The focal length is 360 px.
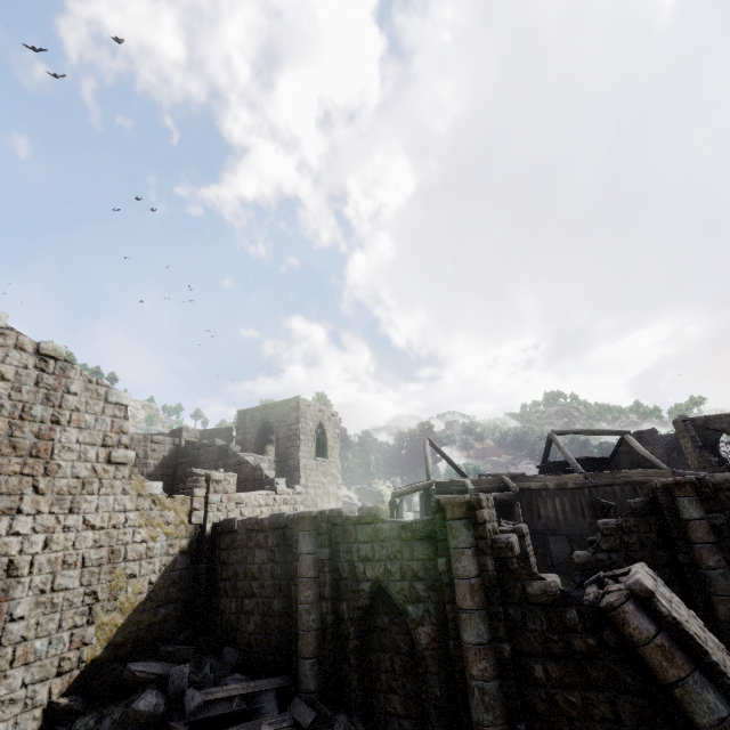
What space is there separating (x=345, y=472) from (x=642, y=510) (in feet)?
197

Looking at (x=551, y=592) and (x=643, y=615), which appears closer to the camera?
(x=643, y=615)

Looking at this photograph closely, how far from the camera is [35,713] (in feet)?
28.3

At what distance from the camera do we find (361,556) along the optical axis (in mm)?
10281

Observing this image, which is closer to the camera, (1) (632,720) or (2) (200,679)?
(1) (632,720)

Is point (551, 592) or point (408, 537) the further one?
point (408, 537)

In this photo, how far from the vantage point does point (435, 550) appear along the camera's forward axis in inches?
368

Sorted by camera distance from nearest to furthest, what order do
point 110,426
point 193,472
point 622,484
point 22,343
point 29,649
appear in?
point 29,649 → point 22,343 → point 110,426 → point 193,472 → point 622,484

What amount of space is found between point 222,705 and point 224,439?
85.6ft

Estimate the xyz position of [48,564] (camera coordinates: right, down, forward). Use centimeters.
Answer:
(-825, 518, 951)

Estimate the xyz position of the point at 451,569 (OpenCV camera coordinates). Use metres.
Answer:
(2.08, 4.94, 8.80)

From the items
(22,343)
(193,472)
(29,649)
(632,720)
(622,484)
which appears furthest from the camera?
(622,484)

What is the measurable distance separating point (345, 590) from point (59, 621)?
290 inches

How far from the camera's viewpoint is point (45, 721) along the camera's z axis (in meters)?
8.73

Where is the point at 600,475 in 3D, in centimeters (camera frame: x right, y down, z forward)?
(1392, 651, 2158)

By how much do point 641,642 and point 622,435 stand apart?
2345 cm

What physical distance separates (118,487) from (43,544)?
2.16 m

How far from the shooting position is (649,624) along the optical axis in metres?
6.76

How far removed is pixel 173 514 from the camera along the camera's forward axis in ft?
41.6

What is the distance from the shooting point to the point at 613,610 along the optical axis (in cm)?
706

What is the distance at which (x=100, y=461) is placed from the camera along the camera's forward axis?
11.2 m

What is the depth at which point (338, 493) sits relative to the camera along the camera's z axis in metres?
29.4

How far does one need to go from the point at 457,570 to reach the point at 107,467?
10.6 meters
